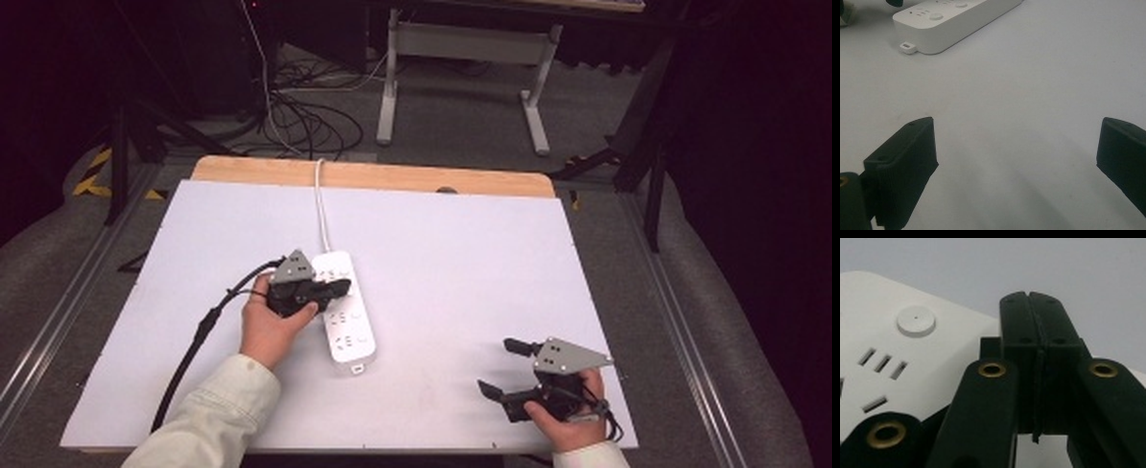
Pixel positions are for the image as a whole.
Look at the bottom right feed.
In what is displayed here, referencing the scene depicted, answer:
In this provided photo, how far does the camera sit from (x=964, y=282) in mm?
195

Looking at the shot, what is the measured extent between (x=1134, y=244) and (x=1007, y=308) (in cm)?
18.8

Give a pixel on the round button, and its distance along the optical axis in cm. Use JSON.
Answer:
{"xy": [916, 319], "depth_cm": 12.5}

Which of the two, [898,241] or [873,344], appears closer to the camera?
[873,344]

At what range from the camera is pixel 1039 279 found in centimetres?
20.4

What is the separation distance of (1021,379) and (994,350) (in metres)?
0.014

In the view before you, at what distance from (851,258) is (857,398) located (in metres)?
0.127

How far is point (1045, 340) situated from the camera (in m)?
0.085

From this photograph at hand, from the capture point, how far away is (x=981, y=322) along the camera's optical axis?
13.1 cm

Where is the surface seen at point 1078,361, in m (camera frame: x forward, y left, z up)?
(0.083, -0.022, -0.002)

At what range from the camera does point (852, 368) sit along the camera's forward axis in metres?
0.111

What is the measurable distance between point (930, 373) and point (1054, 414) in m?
0.047

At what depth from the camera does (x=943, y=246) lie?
0.710 feet

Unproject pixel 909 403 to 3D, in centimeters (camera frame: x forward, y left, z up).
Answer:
(10.6, 2.7, -1.6)

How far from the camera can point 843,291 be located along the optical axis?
5.27 inches

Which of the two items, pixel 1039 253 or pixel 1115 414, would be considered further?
pixel 1039 253

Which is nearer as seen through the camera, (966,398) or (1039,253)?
(966,398)

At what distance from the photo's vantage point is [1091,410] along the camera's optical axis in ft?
0.223
